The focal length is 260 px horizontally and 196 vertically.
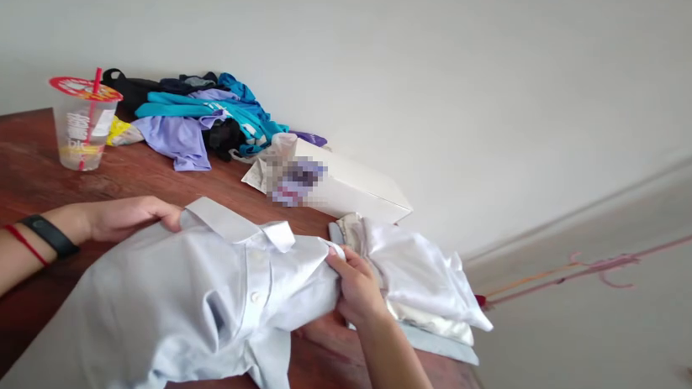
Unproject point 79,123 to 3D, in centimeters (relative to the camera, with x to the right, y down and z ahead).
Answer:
(-36.7, -13.6, 27.4)

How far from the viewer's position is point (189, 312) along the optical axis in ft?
0.615

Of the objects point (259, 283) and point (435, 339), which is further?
point (435, 339)

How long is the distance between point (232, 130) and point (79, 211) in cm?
49.4

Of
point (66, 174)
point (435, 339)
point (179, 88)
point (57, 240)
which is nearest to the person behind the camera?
point (57, 240)

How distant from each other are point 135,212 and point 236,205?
0.284 metres

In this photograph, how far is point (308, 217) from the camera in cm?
63.1

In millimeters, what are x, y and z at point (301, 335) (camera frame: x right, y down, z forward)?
(-59, 257, 357)

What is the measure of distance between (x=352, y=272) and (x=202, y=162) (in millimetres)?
453

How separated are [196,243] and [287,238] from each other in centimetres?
12.1

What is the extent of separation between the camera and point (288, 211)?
24.01 inches

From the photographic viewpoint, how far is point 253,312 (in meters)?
0.225

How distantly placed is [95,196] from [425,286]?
573 millimetres

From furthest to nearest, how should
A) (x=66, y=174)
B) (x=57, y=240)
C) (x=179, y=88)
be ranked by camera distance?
(x=179, y=88) > (x=66, y=174) > (x=57, y=240)

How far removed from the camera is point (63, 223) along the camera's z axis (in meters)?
0.192

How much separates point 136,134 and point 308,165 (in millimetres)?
395

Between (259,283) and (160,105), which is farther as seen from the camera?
(160,105)

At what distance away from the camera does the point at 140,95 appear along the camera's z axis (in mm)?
523

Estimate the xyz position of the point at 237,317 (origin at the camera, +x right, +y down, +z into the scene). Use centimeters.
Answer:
(-8.8, 13.8, 20.2)

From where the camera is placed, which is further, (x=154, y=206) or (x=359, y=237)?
(x=359, y=237)

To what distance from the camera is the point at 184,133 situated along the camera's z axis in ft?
1.729

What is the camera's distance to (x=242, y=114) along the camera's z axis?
688 millimetres

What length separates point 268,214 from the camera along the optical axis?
55.2 cm
